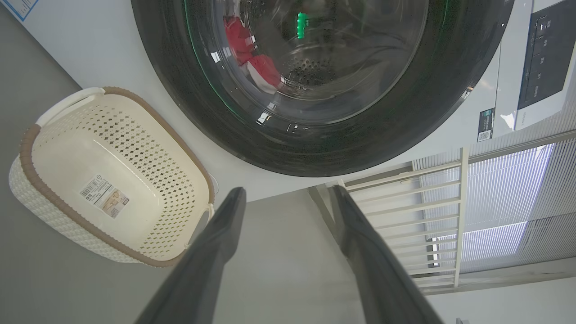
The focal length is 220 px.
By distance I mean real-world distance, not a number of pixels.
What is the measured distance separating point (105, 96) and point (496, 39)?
58.1 centimetres

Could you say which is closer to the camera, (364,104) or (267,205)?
(364,104)

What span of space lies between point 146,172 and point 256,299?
0.57 meters

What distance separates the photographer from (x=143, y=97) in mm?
410

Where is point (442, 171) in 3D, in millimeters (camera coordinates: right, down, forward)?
(1048, 98, 1471)

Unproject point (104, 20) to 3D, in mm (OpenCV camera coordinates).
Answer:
(-296, -221, 330)

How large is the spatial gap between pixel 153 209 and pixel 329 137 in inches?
16.82

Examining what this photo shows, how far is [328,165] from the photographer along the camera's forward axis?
1.350 ft

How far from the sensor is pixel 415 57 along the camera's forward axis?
31.6cm

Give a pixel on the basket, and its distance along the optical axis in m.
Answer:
(134, 134), 0.440 m

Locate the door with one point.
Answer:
(404, 121)

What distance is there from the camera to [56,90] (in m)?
0.38

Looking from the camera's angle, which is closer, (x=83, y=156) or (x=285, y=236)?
(x=83, y=156)

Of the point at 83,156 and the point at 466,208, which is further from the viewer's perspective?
the point at 466,208

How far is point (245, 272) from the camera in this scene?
2.460 feet

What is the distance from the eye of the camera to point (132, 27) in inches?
13.20

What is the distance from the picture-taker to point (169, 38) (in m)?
0.31

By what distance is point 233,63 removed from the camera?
1.229ft

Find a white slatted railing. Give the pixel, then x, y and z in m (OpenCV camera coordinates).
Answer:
(404, 212), at (0.932, 0.442, 1.749)

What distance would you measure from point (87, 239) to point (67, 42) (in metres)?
0.34
